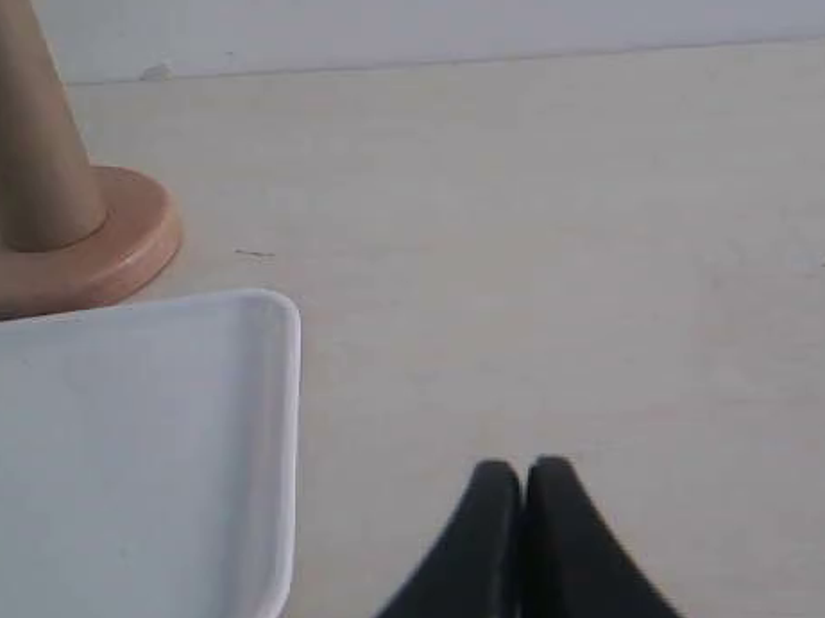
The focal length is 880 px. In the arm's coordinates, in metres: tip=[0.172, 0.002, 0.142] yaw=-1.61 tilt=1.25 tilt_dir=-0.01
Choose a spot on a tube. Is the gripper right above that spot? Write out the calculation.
Tube: pixel (15, 94)
Spot straight below the gripper: below the picture
Error right in the picture: about -0.224 m
Error up in the picture: about 0.275 m
Picture right, in the arm's axes = (cos(yaw), sin(yaw)) = (cos(-1.61), sin(-1.61)) = (-0.039, -0.999)
Picture up, in the arm's axes = (-sin(yaw), cos(yaw)) = (0.999, -0.039)
Move = error right * picture right + error up * picture up = -0.224 * (-0.039, -0.999) + 0.275 * (0.999, -0.039) = (0.283, 0.213) m
New position = tip + move = (0.172, 0.002) + (0.283, 0.213) = (0.455, 0.215) m
Length of the move = sqrt(0.283^2 + 0.213^2) = 0.354 m
Lined up (within 0.02 m)? 0.354 >= 0.02, so no
